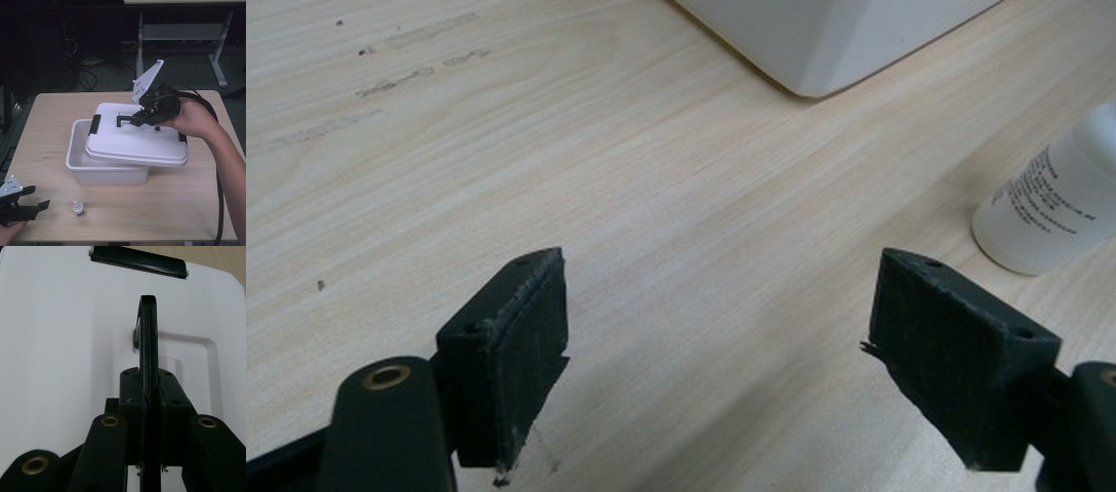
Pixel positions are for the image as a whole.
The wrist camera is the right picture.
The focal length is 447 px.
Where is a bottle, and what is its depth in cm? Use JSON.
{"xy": [1057, 193], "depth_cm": 12.7}
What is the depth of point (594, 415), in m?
0.119
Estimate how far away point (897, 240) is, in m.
0.157
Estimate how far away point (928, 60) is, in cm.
21.3
